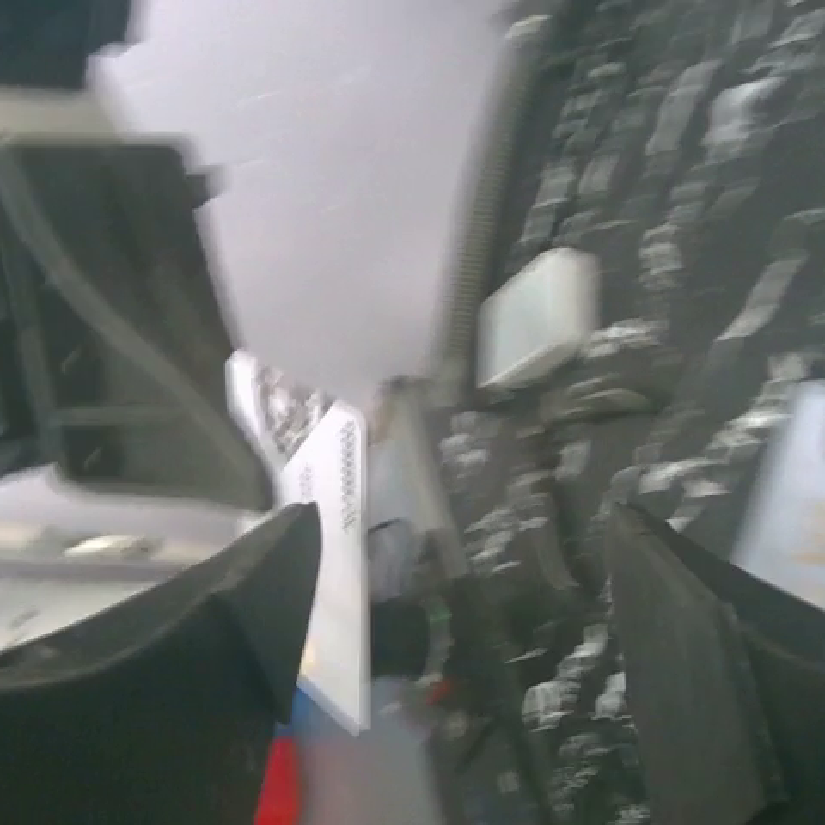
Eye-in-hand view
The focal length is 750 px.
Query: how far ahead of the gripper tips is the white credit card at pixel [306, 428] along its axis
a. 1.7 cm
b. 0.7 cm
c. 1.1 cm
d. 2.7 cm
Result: d.
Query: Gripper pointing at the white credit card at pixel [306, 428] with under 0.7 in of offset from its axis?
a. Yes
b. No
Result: b.
